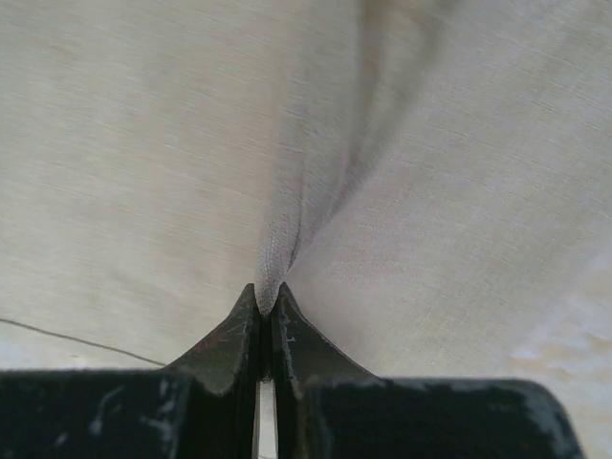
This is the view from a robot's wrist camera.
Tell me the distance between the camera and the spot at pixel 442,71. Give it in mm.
approx. 162 mm
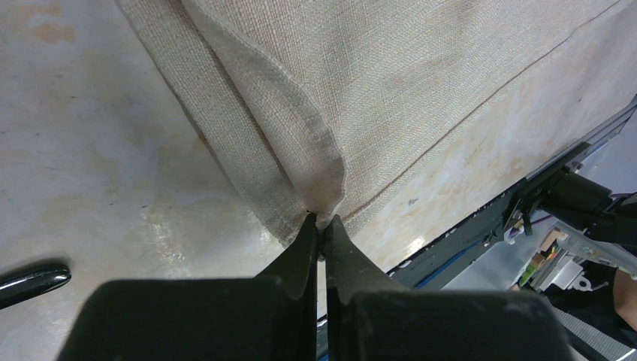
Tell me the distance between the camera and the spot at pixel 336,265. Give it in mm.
approx. 88 mm
